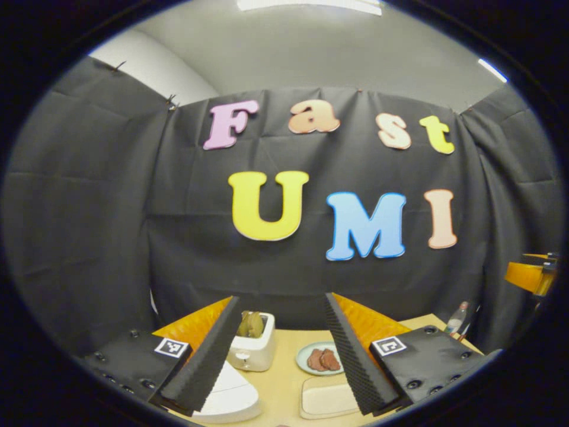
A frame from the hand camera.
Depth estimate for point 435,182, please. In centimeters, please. 60.3 cm
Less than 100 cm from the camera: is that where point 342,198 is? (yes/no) yes
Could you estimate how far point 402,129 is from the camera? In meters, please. 0.634 m
